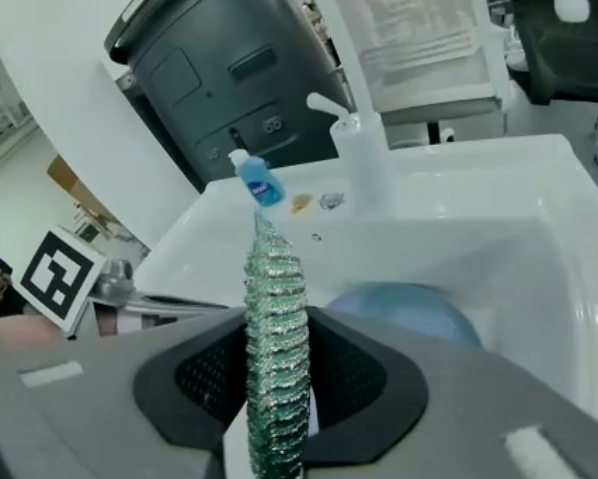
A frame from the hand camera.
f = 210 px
Query: In this picture, how far from the camera is the surface at column 240, row 219? Use a full sentence.
Result: In this image, the depth of the surface at column 240, row 219 is roughly 386 mm.
Query: dist the surface at column 270, row 34 to the surface at column 461, row 87? Use a full sentence.
Result: In the real scene, the surface at column 270, row 34 and the surface at column 461, row 87 are separated by 524 mm, point to point.
Query: Camera distance of the surface at column 451, row 268? Use a full sentence.
Result: The distance between the lens and the surface at column 451, row 268 is 245 mm.
